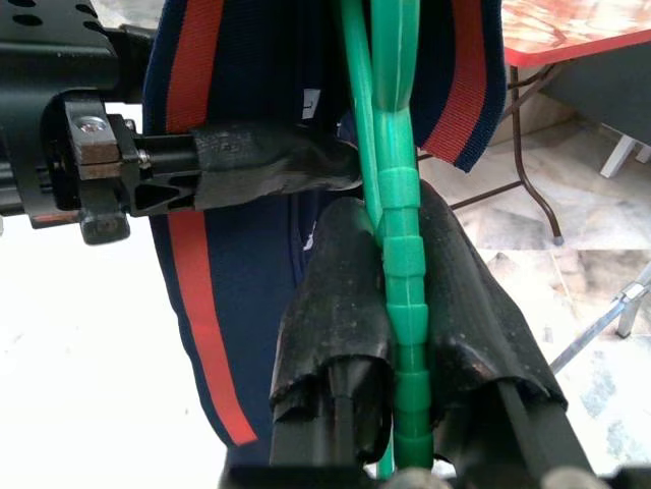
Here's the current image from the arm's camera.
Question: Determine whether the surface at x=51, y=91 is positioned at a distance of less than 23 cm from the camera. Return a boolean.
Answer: True

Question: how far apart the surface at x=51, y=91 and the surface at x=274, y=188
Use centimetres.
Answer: 6.2 cm.

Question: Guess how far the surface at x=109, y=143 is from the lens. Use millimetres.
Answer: 97 mm.

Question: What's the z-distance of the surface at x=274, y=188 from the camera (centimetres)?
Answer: 12.9 cm.

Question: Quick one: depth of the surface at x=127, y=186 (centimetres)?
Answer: 10.5 cm.

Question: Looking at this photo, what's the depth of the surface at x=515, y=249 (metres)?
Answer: 1.201 m.

